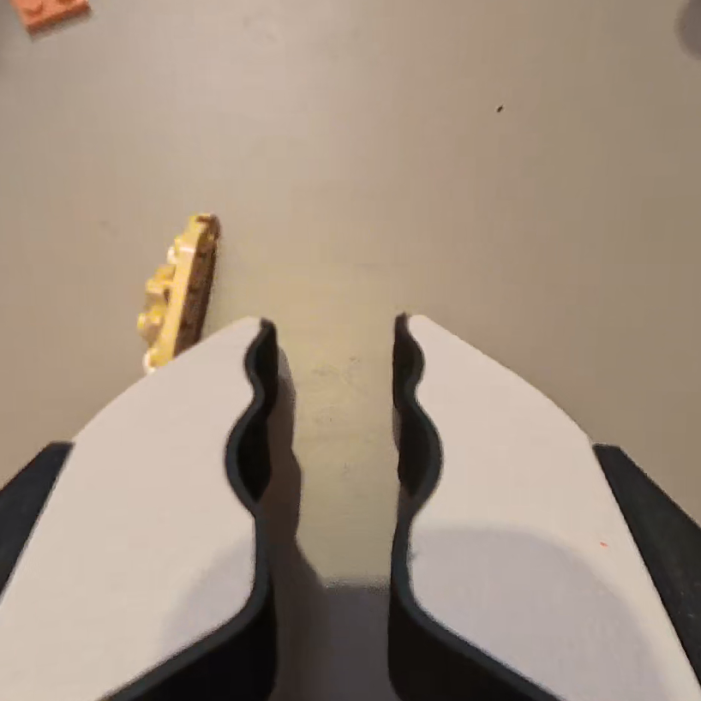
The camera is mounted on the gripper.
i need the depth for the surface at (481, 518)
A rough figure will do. 0.08 m
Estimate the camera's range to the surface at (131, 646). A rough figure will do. 0.07 m
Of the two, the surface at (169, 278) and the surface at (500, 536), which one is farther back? the surface at (169, 278)
